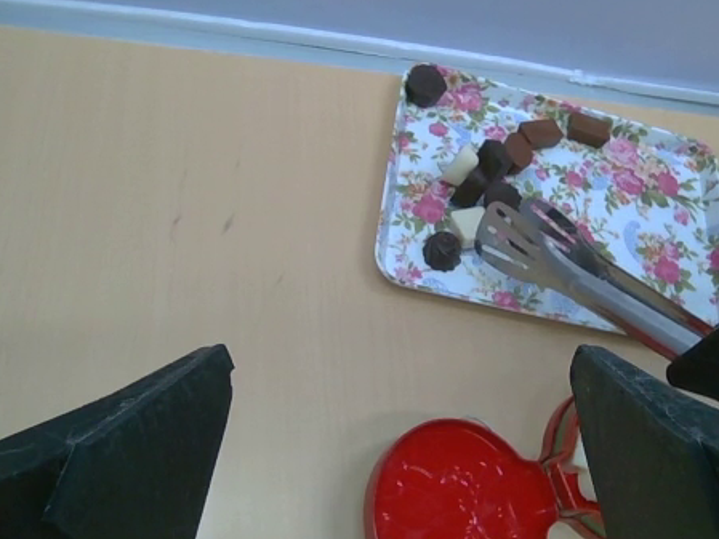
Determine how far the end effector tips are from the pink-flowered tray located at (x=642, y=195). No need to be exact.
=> 44 cm
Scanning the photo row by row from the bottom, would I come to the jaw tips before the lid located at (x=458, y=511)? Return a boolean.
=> false
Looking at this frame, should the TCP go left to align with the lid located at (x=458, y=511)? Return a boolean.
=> false
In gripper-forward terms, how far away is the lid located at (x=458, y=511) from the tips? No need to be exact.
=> 4 cm
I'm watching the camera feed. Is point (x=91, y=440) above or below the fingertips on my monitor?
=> below
